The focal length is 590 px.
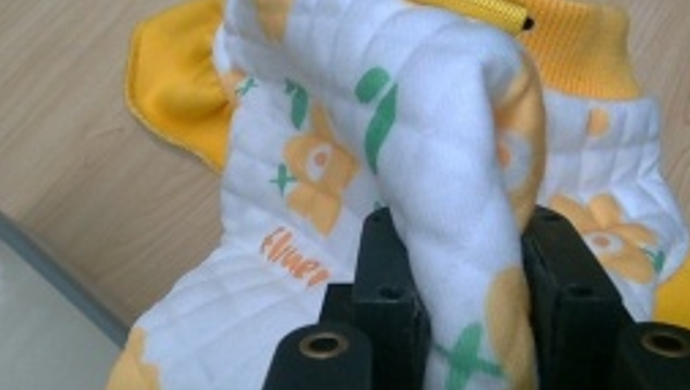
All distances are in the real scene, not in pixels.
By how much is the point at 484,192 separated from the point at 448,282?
1.4cm

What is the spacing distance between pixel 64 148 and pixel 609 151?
329 millimetres

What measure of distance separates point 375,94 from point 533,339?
0.145ft

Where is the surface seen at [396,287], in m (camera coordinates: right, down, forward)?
(0.007, 0.013, 0.080)

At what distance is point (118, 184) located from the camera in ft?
1.192

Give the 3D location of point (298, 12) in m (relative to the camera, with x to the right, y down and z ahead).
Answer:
(-0.008, -0.034, 0.114)

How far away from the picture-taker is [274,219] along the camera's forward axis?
6.27 inches

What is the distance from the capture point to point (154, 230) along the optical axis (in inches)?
13.71

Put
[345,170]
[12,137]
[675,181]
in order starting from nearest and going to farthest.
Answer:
[345,170]
[675,181]
[12,137]

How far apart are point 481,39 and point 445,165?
0.068 feet

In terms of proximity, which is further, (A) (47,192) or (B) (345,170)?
(A) (47,192)

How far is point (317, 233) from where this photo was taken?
147 millimetres

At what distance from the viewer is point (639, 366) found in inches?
2.51

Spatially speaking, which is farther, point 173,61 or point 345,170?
point 173,61

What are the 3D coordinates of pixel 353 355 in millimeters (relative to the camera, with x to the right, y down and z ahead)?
(1, 19, 69)

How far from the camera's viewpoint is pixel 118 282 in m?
0.341

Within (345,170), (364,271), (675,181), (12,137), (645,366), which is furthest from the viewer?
(12,137)

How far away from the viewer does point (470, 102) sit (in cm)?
8.4

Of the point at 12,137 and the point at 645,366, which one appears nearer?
the point at 645,366

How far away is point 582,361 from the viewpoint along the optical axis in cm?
7.6

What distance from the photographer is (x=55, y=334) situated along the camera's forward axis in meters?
0.333

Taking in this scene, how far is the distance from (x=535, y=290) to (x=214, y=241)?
27.4 centimetres

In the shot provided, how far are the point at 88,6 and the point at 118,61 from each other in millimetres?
53
